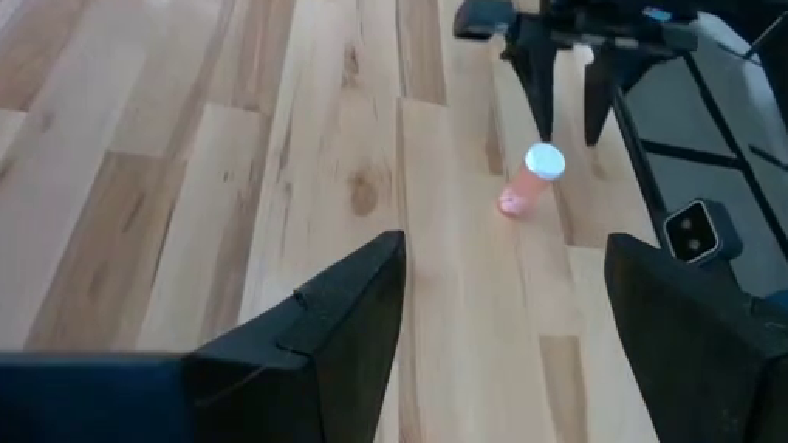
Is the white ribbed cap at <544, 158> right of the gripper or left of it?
Right.
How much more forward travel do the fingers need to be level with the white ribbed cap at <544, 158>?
22.6 centimeters.
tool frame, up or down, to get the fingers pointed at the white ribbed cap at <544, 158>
Down.
